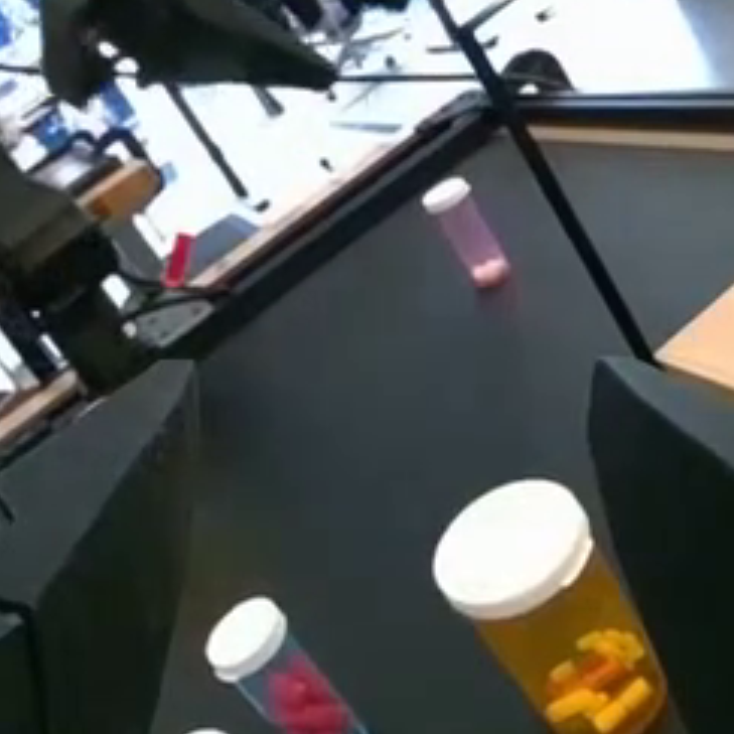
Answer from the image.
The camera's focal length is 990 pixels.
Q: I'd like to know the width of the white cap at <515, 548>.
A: Approximately 4.3 cm.
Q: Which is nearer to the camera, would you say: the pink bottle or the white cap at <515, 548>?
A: The white cap.
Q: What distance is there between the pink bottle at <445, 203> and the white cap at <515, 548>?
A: Approximately 34.4 cm.
